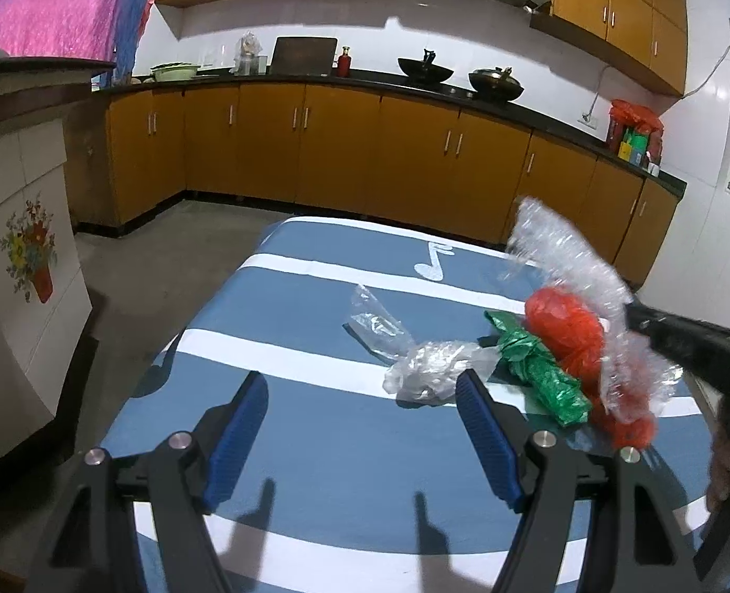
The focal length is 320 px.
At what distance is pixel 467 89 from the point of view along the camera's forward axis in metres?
1.487

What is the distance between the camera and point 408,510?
0.140m

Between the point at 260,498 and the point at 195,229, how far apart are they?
156.6 centimetres

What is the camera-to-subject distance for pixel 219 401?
178mm

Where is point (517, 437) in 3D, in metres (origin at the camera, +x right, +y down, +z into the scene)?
(0.041, 0.038, 0.074)

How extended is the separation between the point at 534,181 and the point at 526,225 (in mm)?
1501

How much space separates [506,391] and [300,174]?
155.4 cm

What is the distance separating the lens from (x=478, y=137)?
132.1cm

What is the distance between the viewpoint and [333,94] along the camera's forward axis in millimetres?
1298

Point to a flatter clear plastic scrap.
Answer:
(376,320)

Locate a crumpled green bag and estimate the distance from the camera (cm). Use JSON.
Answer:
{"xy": [544, 373], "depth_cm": 21.1}

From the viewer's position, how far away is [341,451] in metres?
0.166

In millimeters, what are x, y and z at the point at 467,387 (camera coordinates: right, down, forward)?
(34, 31, 102)

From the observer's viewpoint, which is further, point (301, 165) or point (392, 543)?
point (301, 165)

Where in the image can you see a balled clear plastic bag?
[432,369]

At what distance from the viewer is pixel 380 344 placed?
23.4 cm

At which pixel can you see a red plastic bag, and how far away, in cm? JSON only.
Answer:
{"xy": [566, 333], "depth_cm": 23.4}

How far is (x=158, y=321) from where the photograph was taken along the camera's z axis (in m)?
0.887

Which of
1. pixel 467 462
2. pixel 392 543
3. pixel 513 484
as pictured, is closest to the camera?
pixel 513 484

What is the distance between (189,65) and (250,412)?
7.580ft

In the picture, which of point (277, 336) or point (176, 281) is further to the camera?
point (176, 281)
